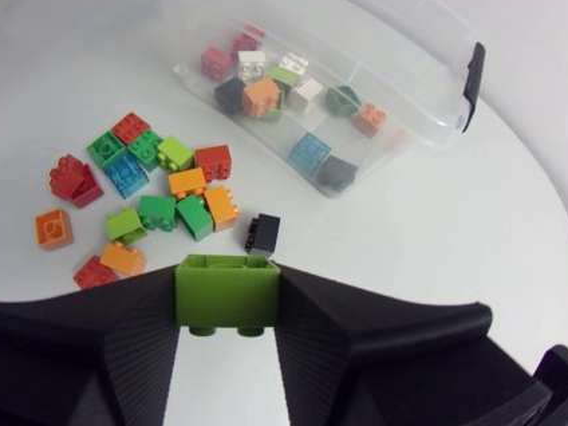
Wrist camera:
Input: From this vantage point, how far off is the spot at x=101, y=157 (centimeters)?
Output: 26.4 centimeters.
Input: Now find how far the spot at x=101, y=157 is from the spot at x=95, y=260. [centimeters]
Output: 10.9 centimeters.
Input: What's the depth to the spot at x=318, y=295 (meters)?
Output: 0.068 meters.
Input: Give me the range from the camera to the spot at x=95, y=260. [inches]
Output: 8.9 inches.
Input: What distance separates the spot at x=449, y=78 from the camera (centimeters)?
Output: 23.1 centimeters.
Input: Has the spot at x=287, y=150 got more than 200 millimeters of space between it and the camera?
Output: Yep.
